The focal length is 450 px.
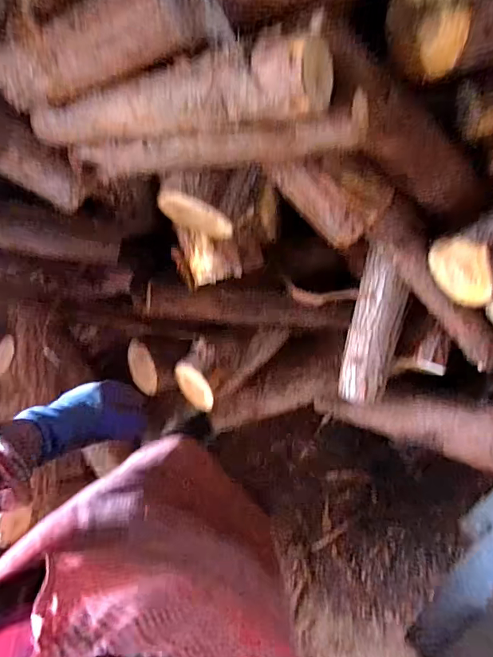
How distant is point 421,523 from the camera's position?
1.27 meters

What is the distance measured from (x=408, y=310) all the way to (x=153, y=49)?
68.2 cm

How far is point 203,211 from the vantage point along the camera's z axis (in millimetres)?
752

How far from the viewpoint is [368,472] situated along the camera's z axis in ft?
4.27

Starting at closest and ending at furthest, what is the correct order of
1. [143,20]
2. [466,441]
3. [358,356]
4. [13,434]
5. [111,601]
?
1. [111,601]
2. [13,434]
3. [143,20]
4. [358,356]
5. [466,441]

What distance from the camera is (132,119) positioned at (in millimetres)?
625

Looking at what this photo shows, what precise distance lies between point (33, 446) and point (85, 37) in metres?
0.50

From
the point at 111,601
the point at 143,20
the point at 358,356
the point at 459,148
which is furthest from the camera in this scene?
the point at 358,356

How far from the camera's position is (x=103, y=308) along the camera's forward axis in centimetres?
114.7

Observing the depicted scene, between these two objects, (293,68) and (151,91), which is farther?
(151,91)

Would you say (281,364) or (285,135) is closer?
(285,135)

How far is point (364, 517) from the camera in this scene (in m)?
1.30

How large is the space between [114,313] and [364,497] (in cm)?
87.8

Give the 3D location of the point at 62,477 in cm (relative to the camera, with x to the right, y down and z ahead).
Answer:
(-46.8, 37.9, 114.1)

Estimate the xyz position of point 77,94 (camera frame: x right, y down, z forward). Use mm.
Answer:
(-239, -332, 635)

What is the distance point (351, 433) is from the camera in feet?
4.28

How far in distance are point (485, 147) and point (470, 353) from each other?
0.46 meters

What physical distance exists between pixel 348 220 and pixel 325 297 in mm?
348

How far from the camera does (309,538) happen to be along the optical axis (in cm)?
130.2

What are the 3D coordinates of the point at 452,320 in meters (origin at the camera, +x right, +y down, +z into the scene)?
(0.437, -0.016, 0.950)

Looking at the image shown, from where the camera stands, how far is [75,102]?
656 millimetres

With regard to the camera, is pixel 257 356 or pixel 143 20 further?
pixel 257 356

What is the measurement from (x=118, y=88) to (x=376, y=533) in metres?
1.27
